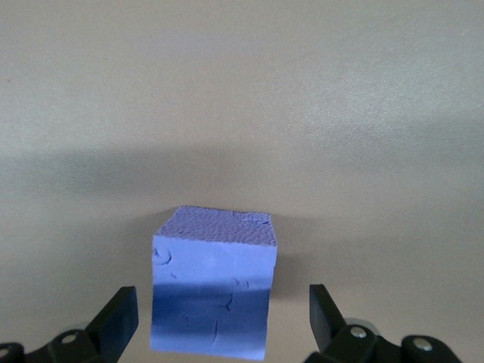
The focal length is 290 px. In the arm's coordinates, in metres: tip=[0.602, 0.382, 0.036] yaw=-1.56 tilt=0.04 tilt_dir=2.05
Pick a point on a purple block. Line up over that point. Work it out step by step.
Purple block: pixel (213, 290)
Where the gripper would land: (224, 289)
Offset right in the picture ≈ -0.002 m
Offset up in the picture ≈ 0.013 m
Picture right, in the arm's axes = (cos(yaw), sin(yaw)) = (cos(-1.56), sin(-1.56)) = (0.011, -1.000)
Picture up, in the arm's axes = (-sin(yaw), cos(yaw)) = (1.000, 0.011)
Move = offset right · picture right + offset up · picture up = -0.002 · (0.011, -1.000) + 0.013 · (1.000, 0.011) = (0.013, 0.002) m
Target = tip + move = (0.602, 0.382) + (0.013, 0.002) = (0.615, 0.384) m
Length of the move = √(0.013² + 0.002²) = 0.013 m
Lined up before the move (within 0.02 m)? 0.013 < 0.02, so yes
